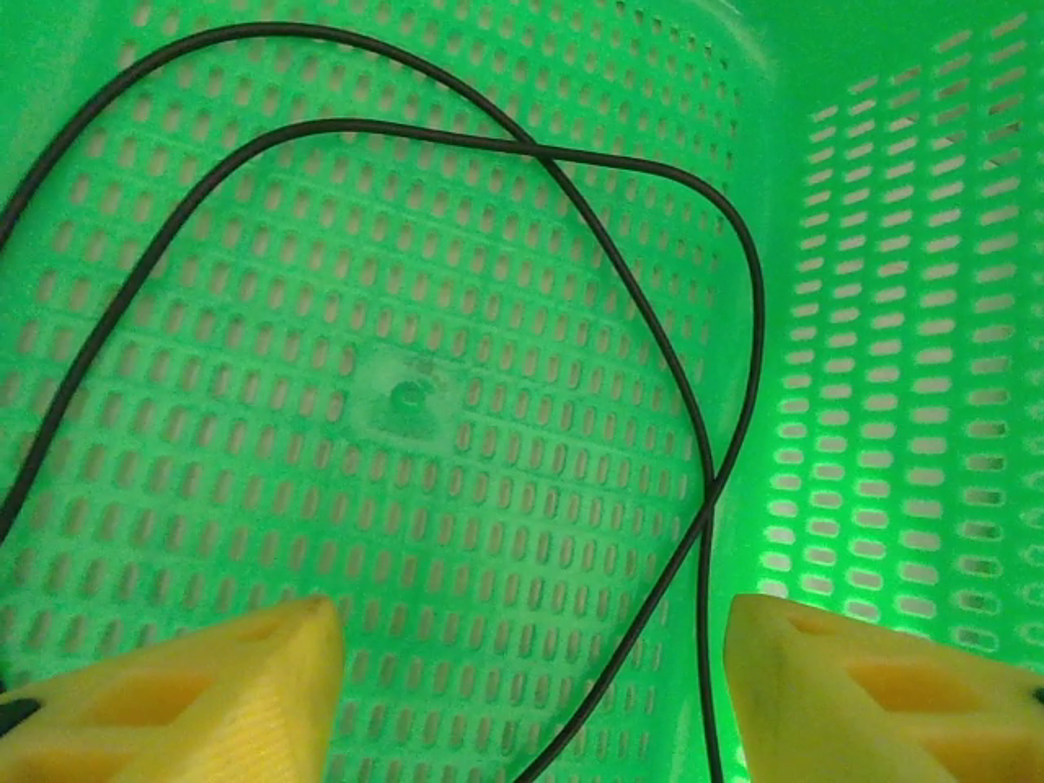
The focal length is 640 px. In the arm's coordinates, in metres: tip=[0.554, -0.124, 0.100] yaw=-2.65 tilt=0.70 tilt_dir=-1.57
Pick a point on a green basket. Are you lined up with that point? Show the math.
Green basket: at (382, 392)
Going straight down, the gripper lands at: (430, 576)
Offset right in the picture ≈ -0.012 m
Offset up in the picture ≈ 0.045 m
Picture right, in the arm's axes = (cos(yaw), sin(yaw)) = (cos(-2.65), sin(-2.65)) = (-0.882, -0.472)
Picture up, in the arm's axes = (-sin(yaw), cos(yaw)) = (0.472, -0.882)
Move = offset right · picture right + offset up · picture up = -0.012 · (-0.882, -0.472) + 0.045 · (0.472, -0.882) = (0.032, -0.034) m
Target = tip + move = (0.554, -0.124) + (0.032, -0.034) = (0.586, -0.158) m
Length of the move = √(0.032² + (-0.034)²) = 0.047 m
Lined up (within 0.02 m)? 0.047 ≥ 0.02, so no
